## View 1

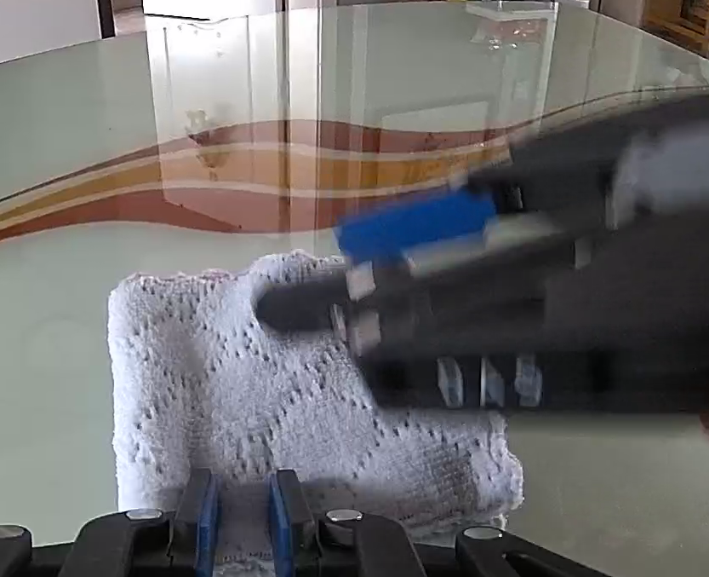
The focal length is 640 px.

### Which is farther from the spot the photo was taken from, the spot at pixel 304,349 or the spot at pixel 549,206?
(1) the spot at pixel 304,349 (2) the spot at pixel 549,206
2

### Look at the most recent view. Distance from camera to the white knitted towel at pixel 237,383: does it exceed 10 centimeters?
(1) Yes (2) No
1

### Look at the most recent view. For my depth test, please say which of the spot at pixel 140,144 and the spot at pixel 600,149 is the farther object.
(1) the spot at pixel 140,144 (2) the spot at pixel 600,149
1

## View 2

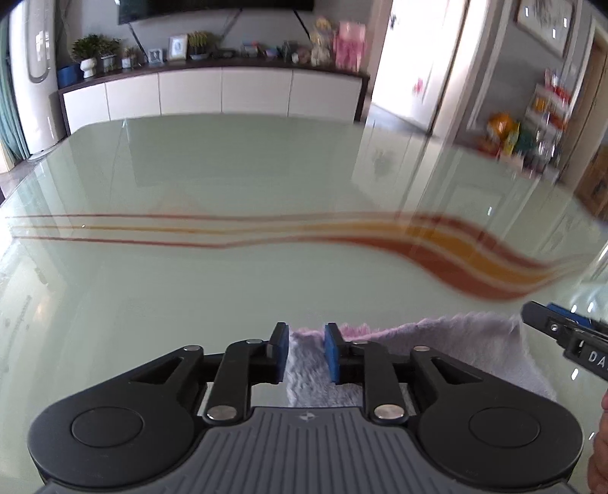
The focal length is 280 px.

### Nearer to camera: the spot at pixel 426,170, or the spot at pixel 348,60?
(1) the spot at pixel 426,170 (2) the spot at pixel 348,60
1

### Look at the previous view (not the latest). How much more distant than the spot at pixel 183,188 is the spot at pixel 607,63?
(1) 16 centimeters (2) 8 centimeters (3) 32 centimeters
3

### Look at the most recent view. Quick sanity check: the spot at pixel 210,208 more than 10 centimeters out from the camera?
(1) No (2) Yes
2

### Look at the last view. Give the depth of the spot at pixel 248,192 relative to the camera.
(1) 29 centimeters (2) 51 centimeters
1

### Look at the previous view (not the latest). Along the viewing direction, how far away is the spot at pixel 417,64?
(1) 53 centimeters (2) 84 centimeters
1

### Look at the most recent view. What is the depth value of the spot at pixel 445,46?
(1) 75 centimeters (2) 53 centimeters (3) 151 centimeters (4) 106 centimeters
3

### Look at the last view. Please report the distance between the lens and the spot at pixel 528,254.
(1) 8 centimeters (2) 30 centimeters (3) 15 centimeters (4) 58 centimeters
2

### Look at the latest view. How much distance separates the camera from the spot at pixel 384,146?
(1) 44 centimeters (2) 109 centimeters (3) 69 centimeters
1

